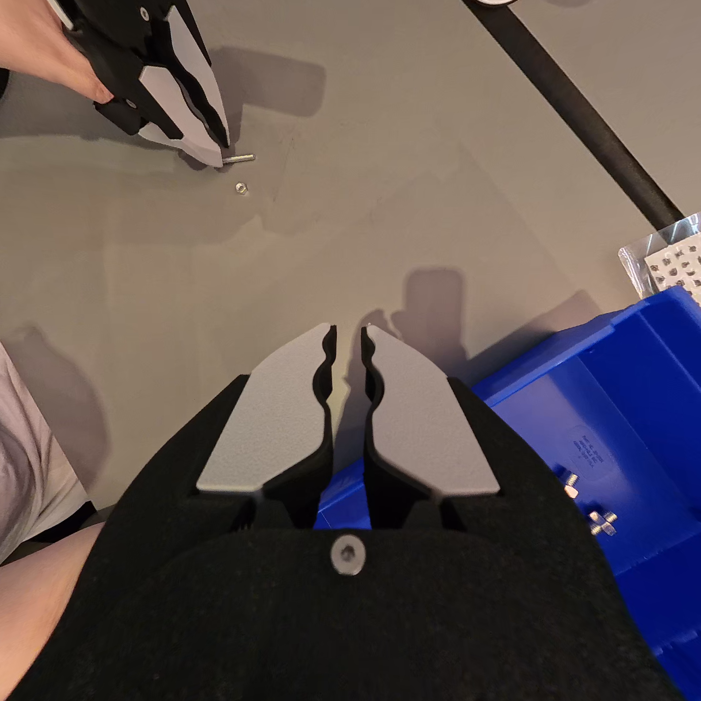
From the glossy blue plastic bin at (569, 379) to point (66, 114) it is 22.3 inches.
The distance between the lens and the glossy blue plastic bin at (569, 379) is 9.6 inches.
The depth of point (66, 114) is 12.5 inches.
